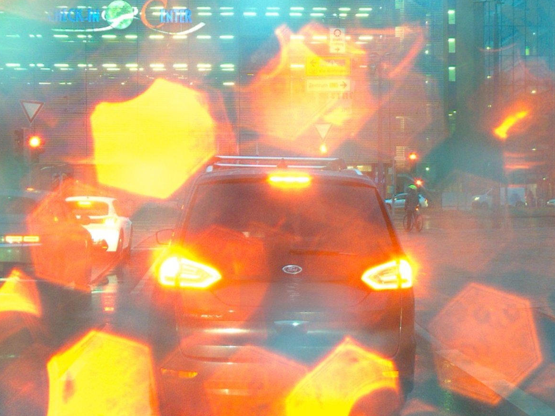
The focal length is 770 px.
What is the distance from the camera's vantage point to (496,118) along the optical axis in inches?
1773

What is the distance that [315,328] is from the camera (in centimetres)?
467

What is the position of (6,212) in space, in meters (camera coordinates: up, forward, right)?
(-0.06, 9.85, -3.48)

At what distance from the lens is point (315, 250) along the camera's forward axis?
186 inches

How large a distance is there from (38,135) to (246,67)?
293 inches

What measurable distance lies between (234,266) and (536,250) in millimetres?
14720

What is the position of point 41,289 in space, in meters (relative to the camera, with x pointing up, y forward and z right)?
(-1.00, 9.80, -3.01)

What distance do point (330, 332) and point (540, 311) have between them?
20.3ft

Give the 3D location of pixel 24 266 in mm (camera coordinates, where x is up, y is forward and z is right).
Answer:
(-715, 9746, -3212)

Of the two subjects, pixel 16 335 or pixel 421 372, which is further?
pixel 16 335

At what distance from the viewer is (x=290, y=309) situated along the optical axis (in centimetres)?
467

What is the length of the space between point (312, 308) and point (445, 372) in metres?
0.90

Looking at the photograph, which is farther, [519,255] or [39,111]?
[39,111]

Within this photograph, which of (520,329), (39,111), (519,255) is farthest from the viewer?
(39,111)

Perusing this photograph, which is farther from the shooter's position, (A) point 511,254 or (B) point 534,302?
(A) point 511,254

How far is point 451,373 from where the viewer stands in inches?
185

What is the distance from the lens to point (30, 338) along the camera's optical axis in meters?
9.57

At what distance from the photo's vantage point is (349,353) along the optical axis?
4672 millimetres

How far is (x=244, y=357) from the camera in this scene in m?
4.67

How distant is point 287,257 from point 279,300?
27 centimetres

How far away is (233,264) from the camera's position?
4.70 metres

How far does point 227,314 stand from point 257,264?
346 millimetres

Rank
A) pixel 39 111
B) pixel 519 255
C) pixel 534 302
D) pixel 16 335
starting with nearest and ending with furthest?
pixel 16 335, pixel 534 302, pixel 519 255, pixel 39 111
